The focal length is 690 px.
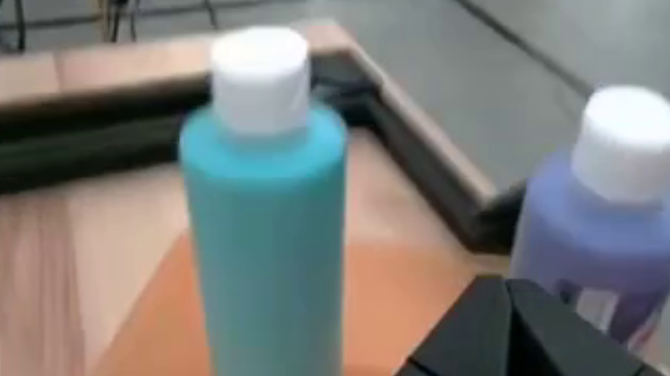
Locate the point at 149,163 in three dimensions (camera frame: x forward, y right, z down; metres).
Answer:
(0.445, -0.112, -0.015)

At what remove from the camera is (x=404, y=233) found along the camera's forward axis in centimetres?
39.2

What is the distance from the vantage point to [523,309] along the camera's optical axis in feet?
0.29

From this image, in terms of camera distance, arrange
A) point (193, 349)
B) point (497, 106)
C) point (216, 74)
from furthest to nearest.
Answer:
point (497, 106)
point (193, 349)
point (216, 74)

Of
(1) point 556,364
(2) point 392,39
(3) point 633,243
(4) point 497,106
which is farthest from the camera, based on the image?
(2) point 392,39

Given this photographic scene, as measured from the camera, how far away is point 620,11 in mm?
2951

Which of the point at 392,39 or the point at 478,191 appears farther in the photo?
the point at 392,39

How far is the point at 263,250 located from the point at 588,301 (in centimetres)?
9.7

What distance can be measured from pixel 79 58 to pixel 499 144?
1640 mm

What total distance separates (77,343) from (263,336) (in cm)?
13.3

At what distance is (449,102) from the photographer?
7.374ft

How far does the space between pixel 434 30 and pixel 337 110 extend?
235.4 cm

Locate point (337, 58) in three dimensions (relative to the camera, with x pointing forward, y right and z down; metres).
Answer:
(0.531, 0.003, -0.099)

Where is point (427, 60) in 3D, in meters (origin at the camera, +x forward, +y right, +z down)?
(2.509, 0.347, -0.469)

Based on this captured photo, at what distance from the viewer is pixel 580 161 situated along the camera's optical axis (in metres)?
0.18

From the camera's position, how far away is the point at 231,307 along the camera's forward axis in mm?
234

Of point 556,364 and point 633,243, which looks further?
point 633,243

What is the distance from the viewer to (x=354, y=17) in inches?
110.15

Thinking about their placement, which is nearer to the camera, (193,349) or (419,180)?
(193,349)

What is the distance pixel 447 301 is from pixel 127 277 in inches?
6.71

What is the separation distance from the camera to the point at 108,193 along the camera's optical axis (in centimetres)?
42.4

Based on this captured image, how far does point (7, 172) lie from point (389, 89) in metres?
0.25

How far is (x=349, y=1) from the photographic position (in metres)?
2.94
